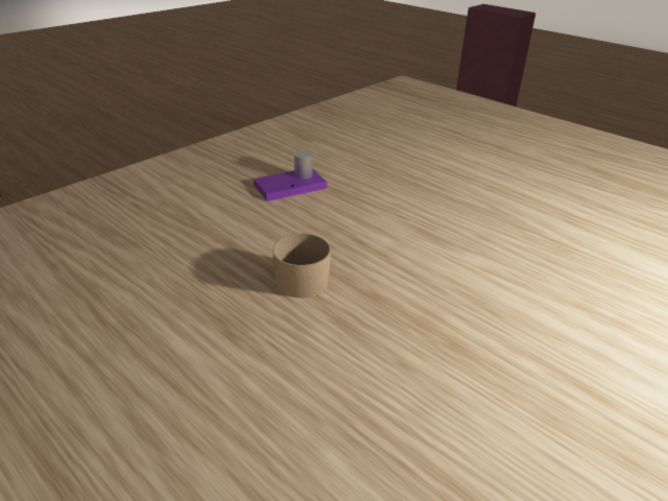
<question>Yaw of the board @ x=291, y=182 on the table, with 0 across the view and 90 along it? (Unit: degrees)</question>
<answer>27</answer>
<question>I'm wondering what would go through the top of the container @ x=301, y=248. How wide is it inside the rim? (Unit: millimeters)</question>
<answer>52</answer>
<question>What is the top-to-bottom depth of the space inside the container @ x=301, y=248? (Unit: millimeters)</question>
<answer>35</answer>
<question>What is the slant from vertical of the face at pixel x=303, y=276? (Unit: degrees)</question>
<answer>2</answer>
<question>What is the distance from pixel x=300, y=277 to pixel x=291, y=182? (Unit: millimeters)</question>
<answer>220</answer>
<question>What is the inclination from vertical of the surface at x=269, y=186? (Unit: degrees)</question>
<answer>90</answer>
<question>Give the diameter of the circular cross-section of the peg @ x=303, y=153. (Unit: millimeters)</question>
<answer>23</answer>
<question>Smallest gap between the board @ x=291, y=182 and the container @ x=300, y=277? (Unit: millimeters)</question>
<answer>139</answer>
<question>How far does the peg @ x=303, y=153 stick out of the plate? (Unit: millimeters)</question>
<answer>29</answer>
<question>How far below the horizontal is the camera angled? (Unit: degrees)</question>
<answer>34</answer>
